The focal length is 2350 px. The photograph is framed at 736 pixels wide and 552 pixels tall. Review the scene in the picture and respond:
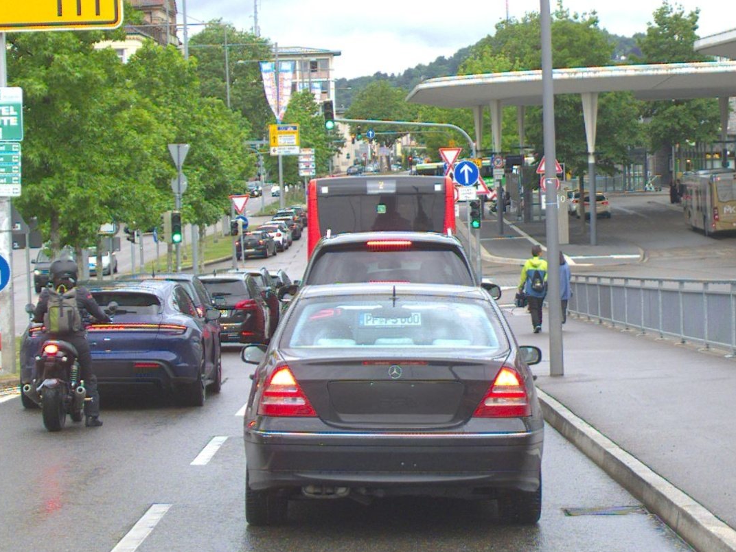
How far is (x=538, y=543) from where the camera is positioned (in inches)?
502

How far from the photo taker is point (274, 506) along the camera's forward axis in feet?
43.7

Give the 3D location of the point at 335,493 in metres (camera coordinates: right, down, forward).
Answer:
(-0.18, 1.18, 12.81)

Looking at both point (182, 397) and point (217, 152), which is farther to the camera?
point (217, 152)

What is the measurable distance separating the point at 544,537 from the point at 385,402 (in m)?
1.21

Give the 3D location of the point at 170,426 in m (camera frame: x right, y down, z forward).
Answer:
(-1.86, 1.41, 22.12)

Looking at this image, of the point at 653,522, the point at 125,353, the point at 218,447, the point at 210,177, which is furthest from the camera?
the point at 210,177

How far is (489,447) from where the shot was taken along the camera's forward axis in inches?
493

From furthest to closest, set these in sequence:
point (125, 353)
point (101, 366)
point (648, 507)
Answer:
point (125, 353)
point (101, 366)
point (648, 507)

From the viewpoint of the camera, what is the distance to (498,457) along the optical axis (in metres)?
12.6

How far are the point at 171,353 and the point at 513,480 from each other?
12.6m

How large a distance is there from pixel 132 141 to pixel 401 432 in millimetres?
40898

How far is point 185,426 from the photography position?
2206 centimetres

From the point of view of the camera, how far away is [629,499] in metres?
15.0

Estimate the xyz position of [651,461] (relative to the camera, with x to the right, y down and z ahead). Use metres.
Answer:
(1.96, 1.28, 16.26)

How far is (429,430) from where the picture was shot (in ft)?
41.4

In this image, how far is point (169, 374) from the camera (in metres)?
24.9

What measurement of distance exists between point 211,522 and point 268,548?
46.2 inches

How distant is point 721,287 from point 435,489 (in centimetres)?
2116

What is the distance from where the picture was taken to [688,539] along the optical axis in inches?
519

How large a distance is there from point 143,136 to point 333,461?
40.6 m

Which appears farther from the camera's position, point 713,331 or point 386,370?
point 713,331
